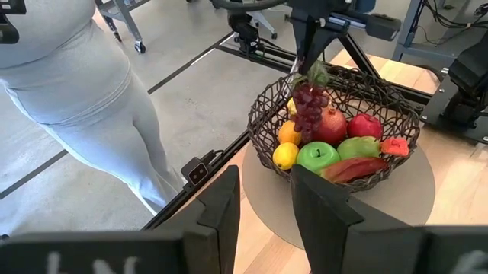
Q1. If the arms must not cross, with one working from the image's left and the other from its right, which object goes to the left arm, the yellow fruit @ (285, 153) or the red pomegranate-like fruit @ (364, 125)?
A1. The yellow fruit

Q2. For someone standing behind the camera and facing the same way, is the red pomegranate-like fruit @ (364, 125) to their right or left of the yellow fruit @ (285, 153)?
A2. Right

